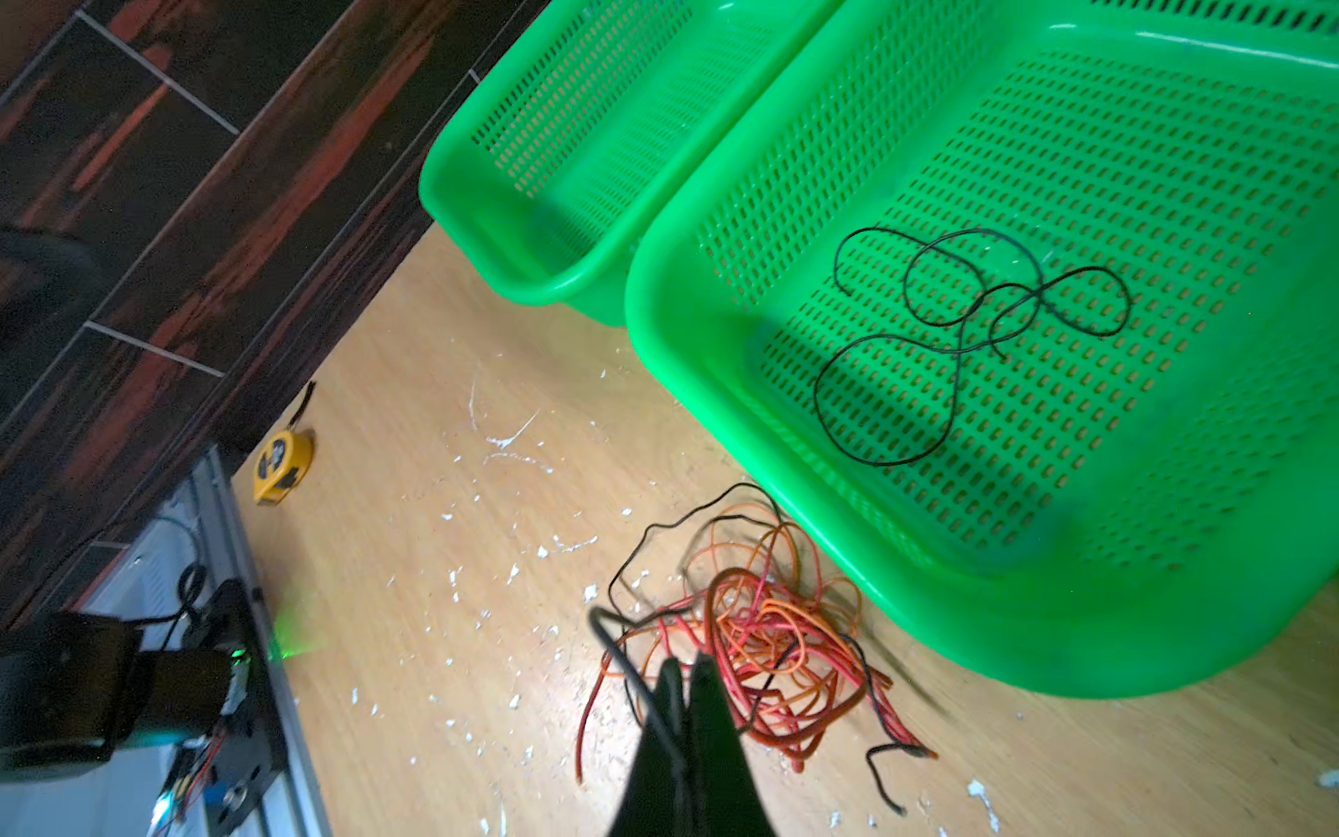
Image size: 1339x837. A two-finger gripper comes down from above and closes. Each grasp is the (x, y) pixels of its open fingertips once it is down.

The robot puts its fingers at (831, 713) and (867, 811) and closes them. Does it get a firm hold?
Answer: No

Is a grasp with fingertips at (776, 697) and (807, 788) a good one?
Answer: Yes

